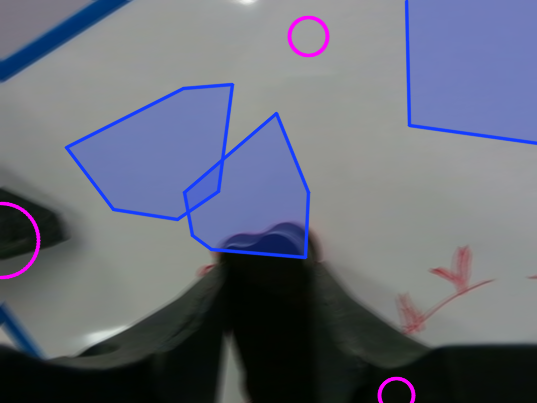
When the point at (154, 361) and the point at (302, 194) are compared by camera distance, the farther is the point at (302, 194).
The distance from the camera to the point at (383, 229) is 16 cm.
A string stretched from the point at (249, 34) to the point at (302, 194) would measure 6 cm.
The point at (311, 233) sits 16 cm from the camera.
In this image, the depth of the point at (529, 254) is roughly 16 cm.
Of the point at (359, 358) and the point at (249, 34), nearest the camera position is the point at (359, 358).
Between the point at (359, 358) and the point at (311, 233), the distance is 10 cm.
